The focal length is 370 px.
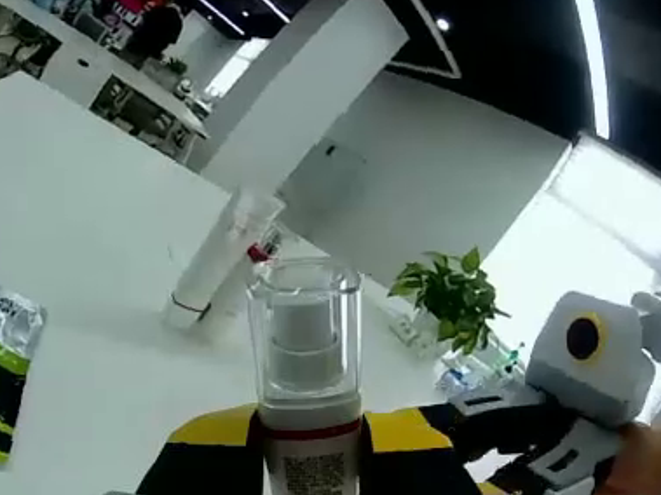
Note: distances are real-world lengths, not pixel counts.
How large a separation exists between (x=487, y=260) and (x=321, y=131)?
1.674 m

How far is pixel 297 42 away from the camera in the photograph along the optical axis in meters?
2.568

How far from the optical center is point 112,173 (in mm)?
596

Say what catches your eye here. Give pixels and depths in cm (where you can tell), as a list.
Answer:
- clear pump bottle [307, 436]
- white tabletop [44, 218]: 33.9 cm
- green potted plant [449, 295]: 110.9 cm

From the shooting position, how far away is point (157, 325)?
1.203ft

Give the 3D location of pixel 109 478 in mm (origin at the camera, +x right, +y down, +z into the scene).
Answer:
(-144, 156, 177)

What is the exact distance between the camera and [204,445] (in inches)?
3.17

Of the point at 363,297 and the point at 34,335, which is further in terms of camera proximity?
the point at 363,297

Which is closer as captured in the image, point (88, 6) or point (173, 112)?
point (173, 112)

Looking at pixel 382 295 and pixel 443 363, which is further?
pixel 382 295

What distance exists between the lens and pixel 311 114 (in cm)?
283.2

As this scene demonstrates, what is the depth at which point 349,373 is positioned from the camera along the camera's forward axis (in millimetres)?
96

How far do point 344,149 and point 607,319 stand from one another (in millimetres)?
3649

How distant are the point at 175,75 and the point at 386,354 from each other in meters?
3.403

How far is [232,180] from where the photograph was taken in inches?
110.70

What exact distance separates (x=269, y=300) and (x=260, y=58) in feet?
10.547

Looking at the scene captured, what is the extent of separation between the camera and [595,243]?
2.121 meters

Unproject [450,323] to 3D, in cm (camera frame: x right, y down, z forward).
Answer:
(37.0, 23.2, 107.4)
